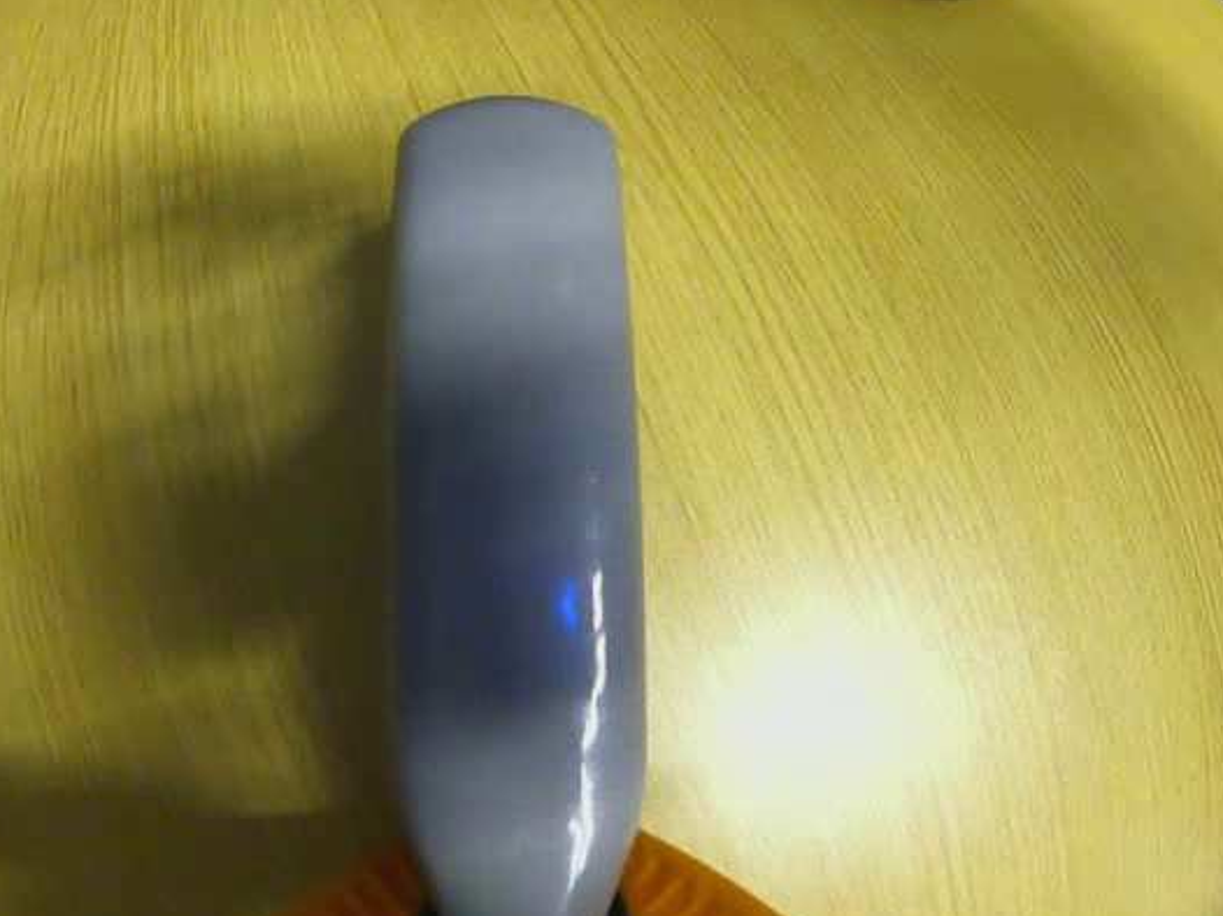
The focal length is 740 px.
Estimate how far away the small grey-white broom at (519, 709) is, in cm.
11.6
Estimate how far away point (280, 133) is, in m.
0.171
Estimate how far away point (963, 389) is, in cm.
17.0
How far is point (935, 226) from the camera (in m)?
0.177
